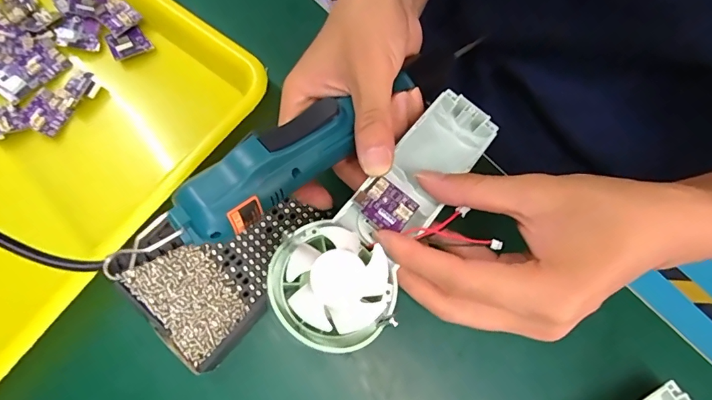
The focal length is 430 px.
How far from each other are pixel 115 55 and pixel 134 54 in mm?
13

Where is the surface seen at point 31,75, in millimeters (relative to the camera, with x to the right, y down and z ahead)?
(-244, -94, 322)

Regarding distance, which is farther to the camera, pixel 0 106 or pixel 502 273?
pixel 0 106

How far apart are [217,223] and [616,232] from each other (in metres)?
0.194

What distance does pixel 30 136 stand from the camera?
31.5 cm

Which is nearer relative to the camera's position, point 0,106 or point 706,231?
point 706,231

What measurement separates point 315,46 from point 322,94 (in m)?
0.033

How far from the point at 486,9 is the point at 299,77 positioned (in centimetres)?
18.6

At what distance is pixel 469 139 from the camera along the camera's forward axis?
26.7 cm

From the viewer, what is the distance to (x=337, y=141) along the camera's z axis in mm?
241

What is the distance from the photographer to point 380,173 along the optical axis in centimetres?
23.1

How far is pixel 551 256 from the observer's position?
196 millimetres

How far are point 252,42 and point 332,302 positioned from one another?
11.63 inches

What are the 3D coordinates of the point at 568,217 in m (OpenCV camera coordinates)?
(0.102, 0.008, 0.205)

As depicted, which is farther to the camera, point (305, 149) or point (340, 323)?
point (305, 149)

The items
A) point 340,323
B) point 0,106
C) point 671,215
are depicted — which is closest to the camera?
point 340,323

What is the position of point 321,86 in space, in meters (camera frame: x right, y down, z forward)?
(-0.020, -0.067, 0.252)

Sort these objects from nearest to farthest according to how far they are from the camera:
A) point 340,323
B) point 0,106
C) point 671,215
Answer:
1. point 340,323
2. point 671,215
3. point 0,106

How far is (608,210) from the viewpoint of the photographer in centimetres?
21.0

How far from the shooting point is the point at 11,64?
324 mm

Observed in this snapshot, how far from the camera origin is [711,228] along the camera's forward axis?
229mm

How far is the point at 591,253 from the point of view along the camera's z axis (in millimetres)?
196

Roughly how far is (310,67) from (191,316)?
17.2cm
